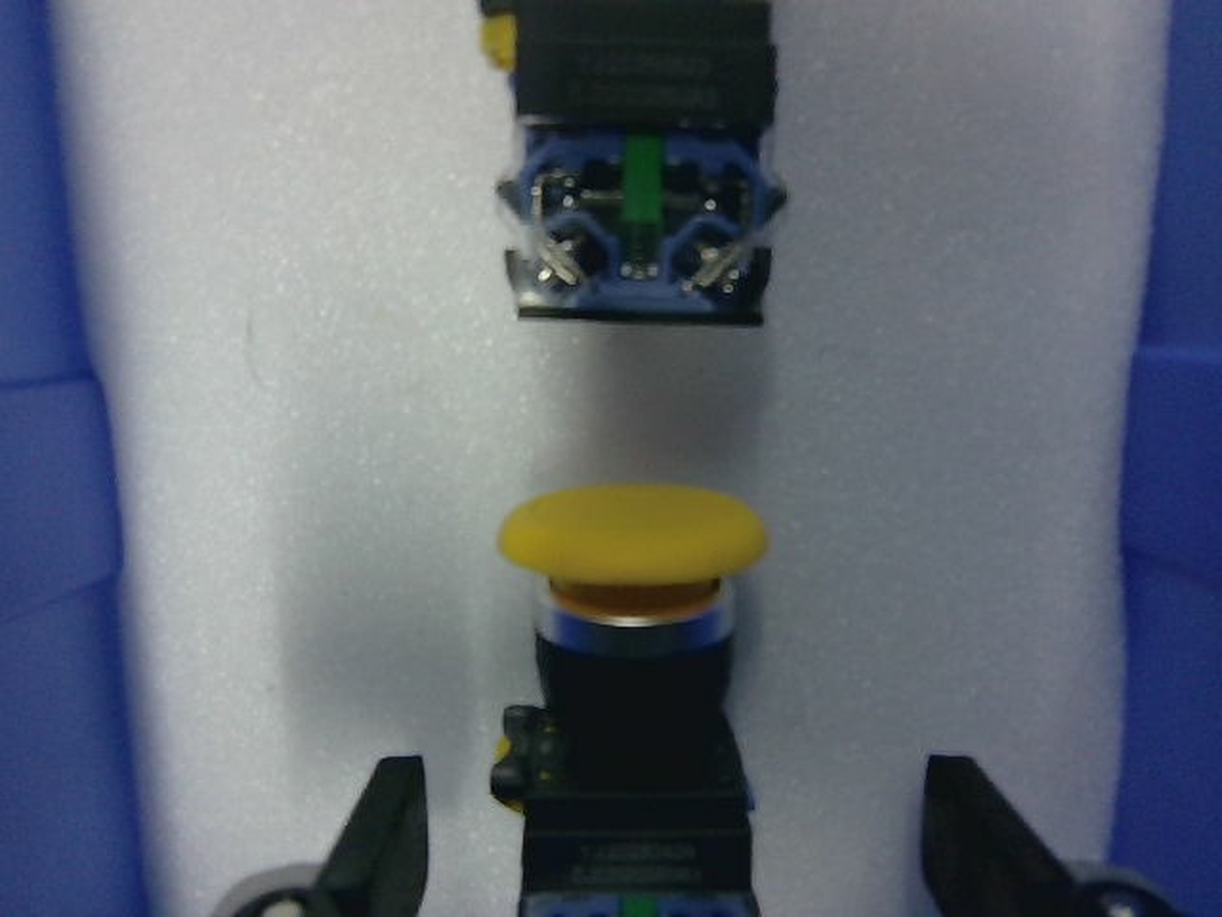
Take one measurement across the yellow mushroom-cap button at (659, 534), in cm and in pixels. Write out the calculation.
Actual span ≈ 4.2 cm
Edges: (501, 534), (766, 534)
Span in pixels = 766 − 501 = 265 px
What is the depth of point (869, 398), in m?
0.147
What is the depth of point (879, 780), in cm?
14.2
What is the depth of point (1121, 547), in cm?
15.0
